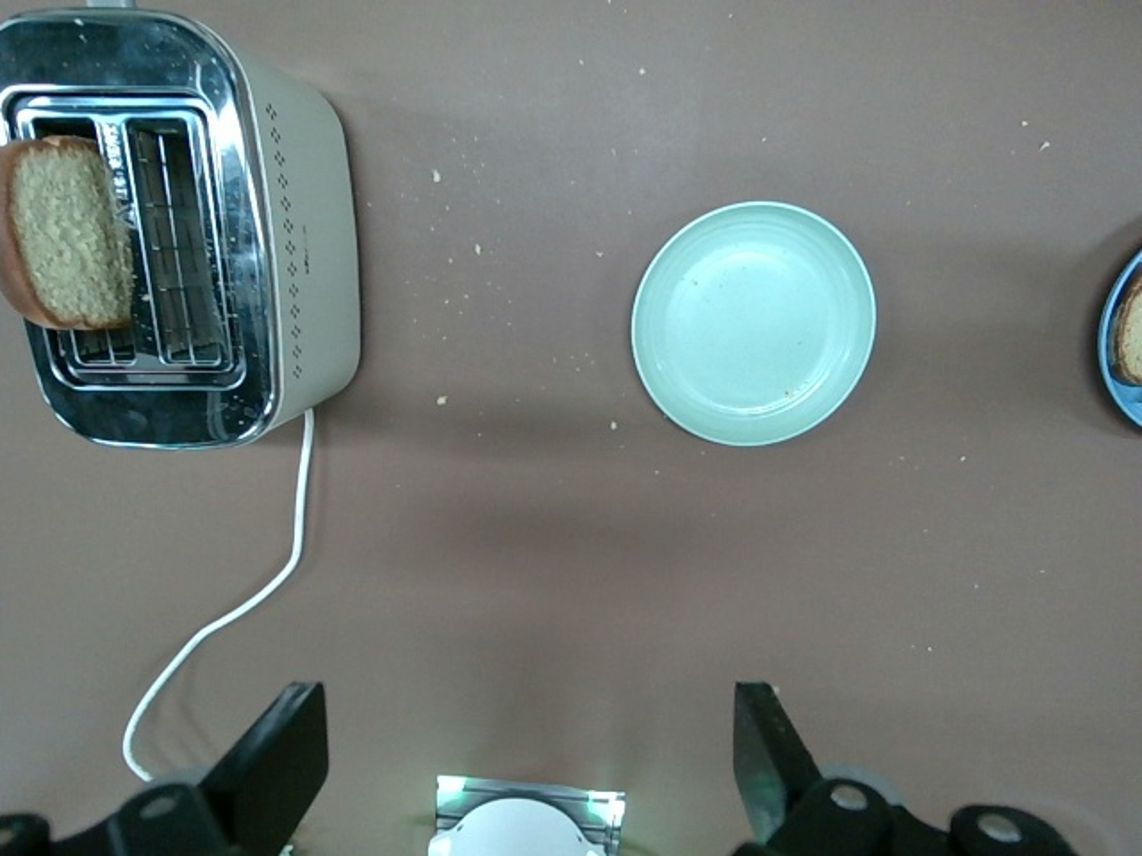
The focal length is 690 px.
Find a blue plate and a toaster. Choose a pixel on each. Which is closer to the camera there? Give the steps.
Blue plate: at (755, 304), depth ≈ 57.1 cm
Toaster: at (223, 152), depth ≈ 38.4 cm
Compare the depths: 38.4 < 57.1
Closer: toaster
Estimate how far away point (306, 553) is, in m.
0.644
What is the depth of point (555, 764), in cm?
70.1
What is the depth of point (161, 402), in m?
0.420
